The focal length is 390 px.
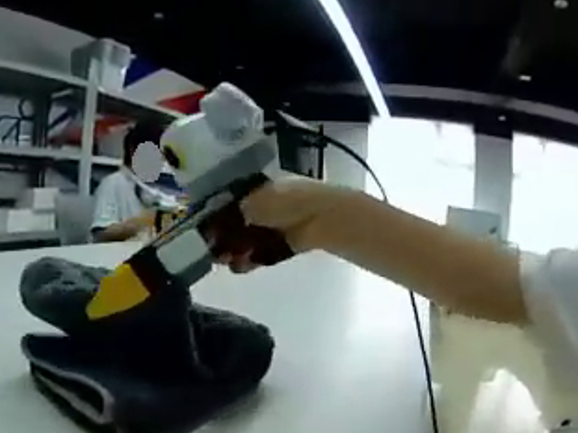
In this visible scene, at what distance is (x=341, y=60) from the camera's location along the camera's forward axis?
478.3cm

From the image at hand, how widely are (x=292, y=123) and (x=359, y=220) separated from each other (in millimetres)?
2111

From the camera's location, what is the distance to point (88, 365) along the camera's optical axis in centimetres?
25.6

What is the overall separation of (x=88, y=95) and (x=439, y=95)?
4.73 metres

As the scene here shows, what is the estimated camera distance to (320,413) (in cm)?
30.8

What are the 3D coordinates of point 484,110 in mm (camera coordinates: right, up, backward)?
(3089, 1762, -5449)

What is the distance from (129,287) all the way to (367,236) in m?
0.19

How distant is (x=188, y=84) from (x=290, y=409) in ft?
15.86

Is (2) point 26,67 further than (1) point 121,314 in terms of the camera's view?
Yes

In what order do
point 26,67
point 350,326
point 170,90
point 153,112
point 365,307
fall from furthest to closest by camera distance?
point 170,90
point 153,112
point 26,67
point 365,307
point 350,326

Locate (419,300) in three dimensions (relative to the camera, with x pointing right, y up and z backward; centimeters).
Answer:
(31.9, -18.6, -89.3)

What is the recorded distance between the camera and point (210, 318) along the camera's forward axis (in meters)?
0.32

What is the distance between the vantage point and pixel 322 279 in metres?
1.04

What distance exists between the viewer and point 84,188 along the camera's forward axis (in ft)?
8.39

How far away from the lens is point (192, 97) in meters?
4.63

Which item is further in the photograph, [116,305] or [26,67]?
[26,67]

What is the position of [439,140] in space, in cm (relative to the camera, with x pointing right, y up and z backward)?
(237.1, 125.6, -575.0)

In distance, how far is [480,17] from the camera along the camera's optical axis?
319.8 cm

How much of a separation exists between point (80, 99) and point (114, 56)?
1.500ft

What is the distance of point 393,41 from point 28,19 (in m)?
3.67

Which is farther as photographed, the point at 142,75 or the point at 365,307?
the point at 142,75

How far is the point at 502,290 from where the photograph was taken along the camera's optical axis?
320mm

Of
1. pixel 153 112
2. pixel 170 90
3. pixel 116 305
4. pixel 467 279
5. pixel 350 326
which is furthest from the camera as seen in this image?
pixel 170 90
